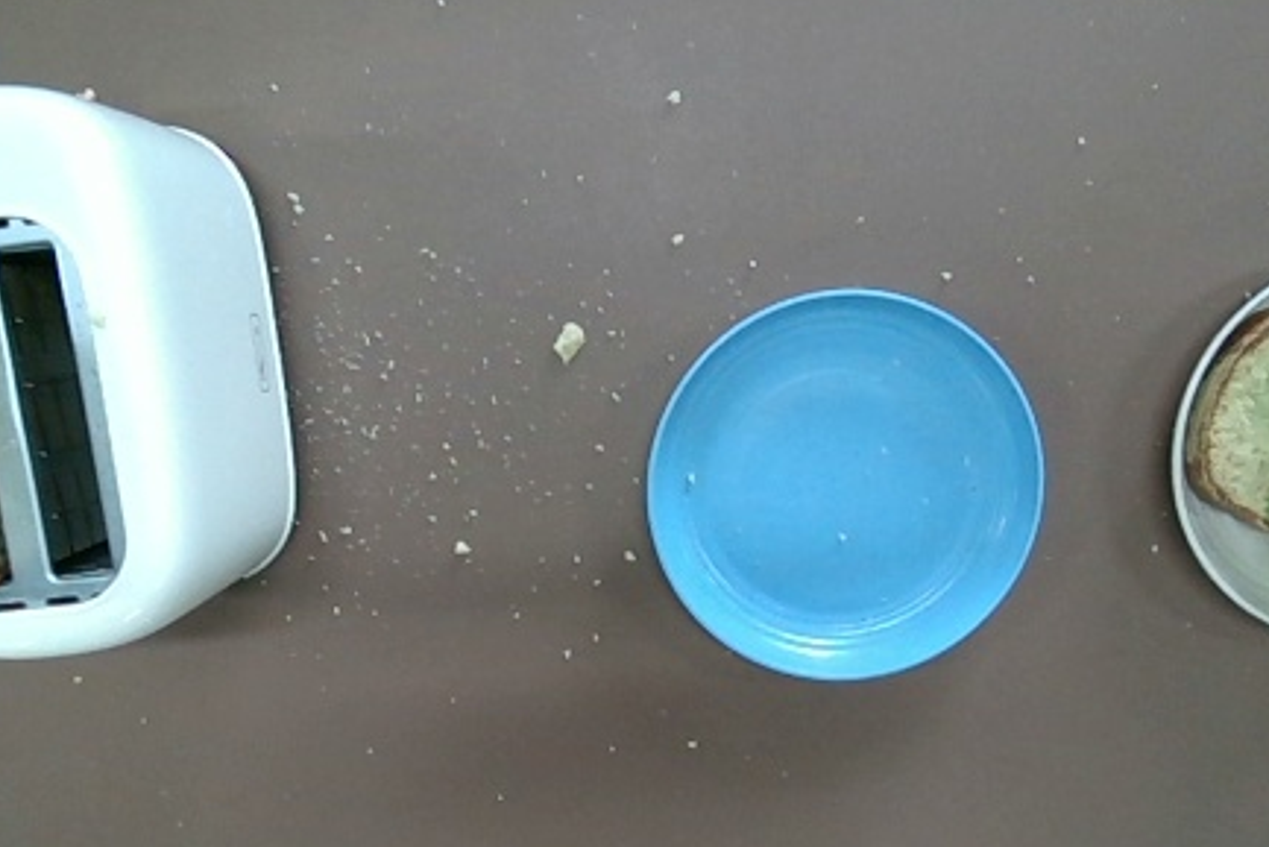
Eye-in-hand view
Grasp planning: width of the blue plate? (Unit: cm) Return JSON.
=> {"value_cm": 19.4}
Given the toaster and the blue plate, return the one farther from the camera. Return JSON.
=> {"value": "blue plate"}
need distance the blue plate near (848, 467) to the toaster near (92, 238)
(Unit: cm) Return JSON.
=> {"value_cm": 36.4}
